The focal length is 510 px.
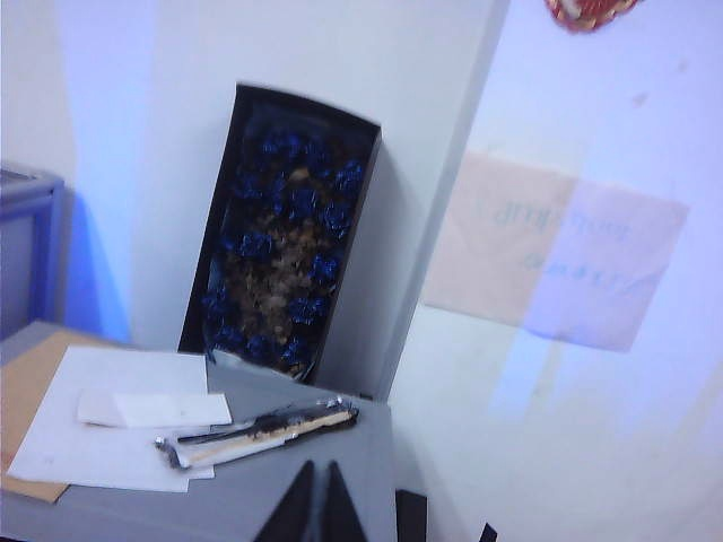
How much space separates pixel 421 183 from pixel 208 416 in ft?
1.640

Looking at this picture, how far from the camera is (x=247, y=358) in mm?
767

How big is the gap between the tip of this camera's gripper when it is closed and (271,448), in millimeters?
451

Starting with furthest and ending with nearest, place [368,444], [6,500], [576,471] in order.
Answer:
[576,471] → [368,444] → [6,500]

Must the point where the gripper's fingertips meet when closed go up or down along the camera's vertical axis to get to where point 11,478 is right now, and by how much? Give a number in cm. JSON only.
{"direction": "down", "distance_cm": 12.5}

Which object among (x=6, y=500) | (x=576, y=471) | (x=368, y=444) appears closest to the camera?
(x=6, y=500)

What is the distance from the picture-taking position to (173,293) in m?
0.927

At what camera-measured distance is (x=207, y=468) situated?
464 mm

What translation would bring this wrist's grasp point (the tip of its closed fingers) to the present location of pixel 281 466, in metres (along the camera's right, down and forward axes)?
(-0.074, 0.153, 0.400)

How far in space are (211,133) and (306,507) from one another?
2.750 ft

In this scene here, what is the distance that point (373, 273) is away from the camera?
897mm

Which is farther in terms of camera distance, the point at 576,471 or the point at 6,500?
the point at 576,471

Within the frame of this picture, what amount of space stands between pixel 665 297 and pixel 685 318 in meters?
0.043

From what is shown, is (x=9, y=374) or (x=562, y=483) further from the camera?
(x=562, y=483)

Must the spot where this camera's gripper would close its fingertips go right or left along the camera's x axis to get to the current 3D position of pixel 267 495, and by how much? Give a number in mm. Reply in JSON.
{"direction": "left", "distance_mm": 81}

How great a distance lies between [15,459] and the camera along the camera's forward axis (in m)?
0.416

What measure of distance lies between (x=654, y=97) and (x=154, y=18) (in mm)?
718

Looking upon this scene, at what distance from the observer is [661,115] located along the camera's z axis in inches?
24.55

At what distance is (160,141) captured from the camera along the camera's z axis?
2.792ft

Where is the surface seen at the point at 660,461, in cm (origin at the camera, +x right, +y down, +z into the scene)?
(43.4, 28.5, 76.5)

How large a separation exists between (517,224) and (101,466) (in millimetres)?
531

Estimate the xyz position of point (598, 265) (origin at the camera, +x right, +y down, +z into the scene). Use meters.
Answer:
(0.303, -0.004, 0.680)

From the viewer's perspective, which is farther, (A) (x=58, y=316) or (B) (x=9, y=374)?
(A) (x=58, y=316)

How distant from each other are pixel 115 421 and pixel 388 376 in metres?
0.420

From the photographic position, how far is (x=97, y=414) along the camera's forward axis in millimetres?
488

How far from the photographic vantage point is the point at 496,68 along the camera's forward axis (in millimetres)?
621

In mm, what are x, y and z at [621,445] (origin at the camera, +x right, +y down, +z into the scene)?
(374, 260, 761)
